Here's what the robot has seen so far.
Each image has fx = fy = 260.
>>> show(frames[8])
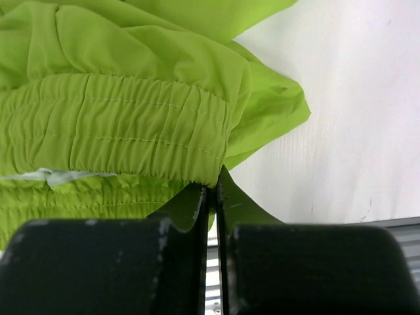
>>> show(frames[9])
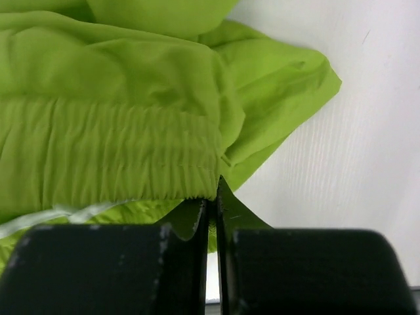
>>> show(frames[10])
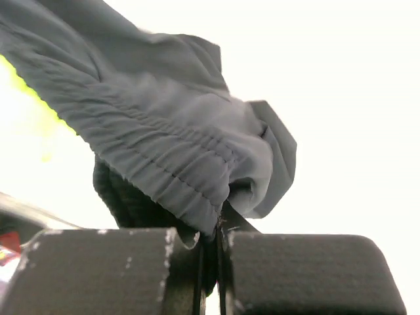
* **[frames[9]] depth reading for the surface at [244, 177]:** 25.2 cm.
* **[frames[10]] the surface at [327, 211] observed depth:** 46.4 cm.
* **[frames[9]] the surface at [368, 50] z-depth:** 24.3 cm.
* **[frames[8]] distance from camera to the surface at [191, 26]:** 20.5 cm.
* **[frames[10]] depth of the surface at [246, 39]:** 47.4 cm.
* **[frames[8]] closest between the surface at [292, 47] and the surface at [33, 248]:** The surface at [33, 248].
